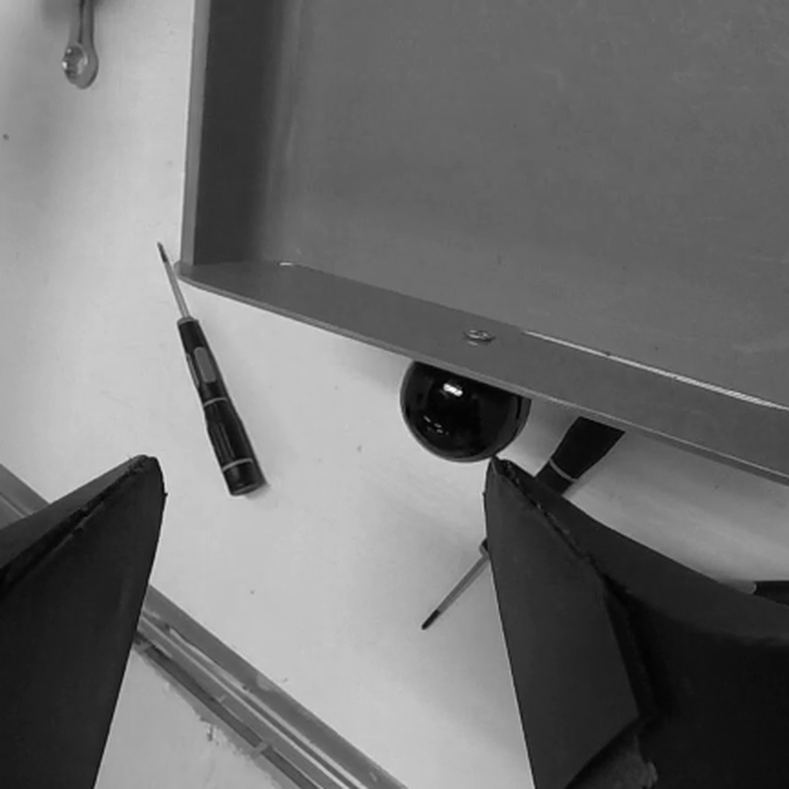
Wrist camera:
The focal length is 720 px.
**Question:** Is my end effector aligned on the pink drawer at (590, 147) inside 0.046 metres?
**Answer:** No

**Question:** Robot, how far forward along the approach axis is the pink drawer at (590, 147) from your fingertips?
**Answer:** 0.062 metres

